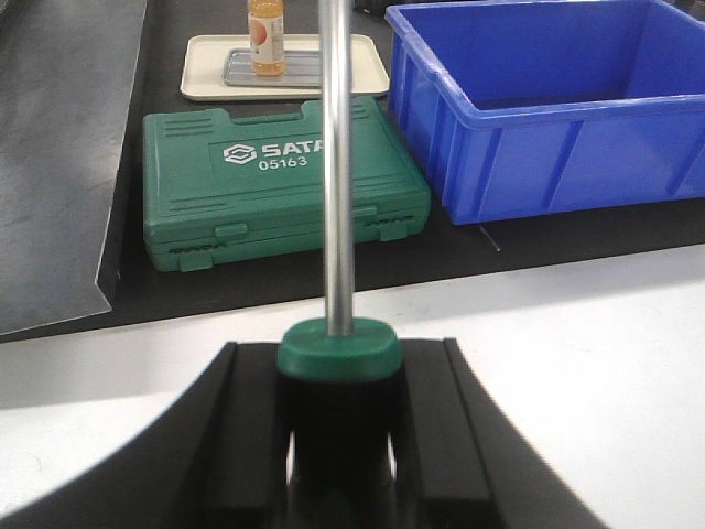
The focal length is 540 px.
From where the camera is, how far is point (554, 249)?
0.73 meters

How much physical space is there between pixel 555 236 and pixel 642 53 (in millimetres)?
443

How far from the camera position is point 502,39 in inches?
35.46

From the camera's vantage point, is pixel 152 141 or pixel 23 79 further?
pixel 23 79

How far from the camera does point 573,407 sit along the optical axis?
0.57 m

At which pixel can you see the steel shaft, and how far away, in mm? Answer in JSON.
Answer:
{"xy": [338, 165], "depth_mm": 110}

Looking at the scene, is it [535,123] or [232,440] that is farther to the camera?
[535,123]

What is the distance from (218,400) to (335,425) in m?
0.02

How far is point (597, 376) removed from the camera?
0.60 metres

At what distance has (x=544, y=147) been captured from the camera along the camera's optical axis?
656 millimetres

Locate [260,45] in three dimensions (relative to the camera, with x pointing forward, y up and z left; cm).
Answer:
(98.9, 35.0, 14.6)

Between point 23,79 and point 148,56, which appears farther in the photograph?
point 148,56

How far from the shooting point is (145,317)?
2.086ft

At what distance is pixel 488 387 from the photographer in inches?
23.18

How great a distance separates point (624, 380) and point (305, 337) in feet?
1.97

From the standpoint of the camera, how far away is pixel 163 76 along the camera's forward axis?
3.296 feet

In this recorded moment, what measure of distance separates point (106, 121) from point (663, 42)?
89.4 cm

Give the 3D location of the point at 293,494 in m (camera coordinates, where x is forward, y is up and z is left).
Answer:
(0.103, -0.048, 0.009)
